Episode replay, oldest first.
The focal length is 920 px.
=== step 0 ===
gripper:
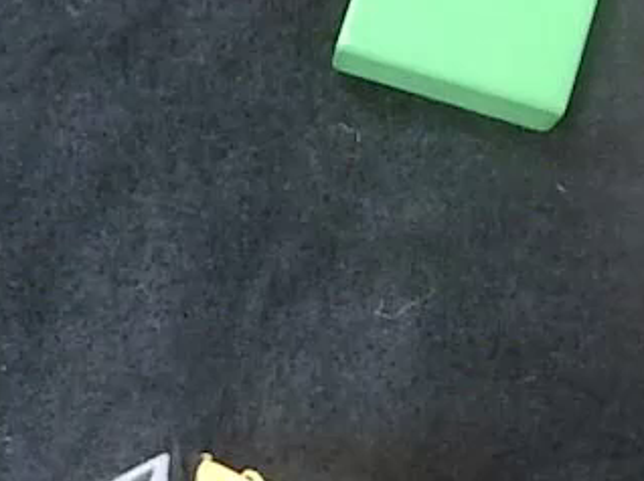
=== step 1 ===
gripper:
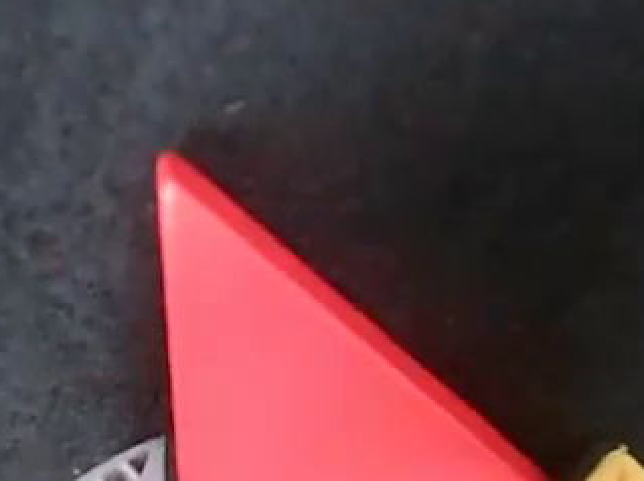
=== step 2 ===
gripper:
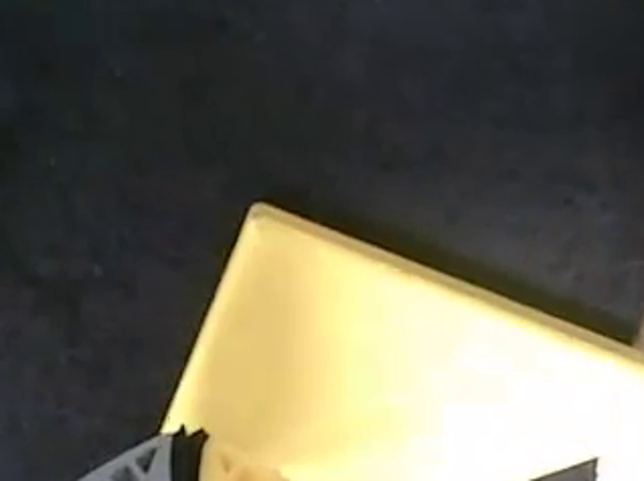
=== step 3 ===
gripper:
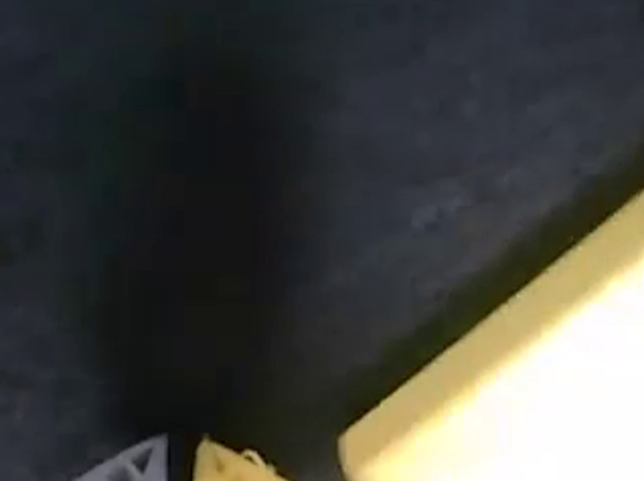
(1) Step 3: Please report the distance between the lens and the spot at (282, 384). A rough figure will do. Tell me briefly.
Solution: Looks like 5 in.
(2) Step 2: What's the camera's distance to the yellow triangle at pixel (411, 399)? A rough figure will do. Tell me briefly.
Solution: I'd estimate 5 in.
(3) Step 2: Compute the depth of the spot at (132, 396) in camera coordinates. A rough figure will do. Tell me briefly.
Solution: Its depth is about 5 in.
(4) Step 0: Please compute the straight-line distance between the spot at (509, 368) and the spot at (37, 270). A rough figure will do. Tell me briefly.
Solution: About 3 in apart.
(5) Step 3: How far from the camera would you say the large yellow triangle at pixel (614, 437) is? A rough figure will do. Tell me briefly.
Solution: 5 in from the camera.
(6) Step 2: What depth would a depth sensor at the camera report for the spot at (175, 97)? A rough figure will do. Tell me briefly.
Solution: It's 5 in away.
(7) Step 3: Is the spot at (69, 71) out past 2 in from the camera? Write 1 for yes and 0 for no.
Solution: 1
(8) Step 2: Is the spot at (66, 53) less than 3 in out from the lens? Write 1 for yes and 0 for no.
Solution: 0
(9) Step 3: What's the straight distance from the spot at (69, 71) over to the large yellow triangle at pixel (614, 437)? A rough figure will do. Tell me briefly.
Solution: I'd say 3 in.
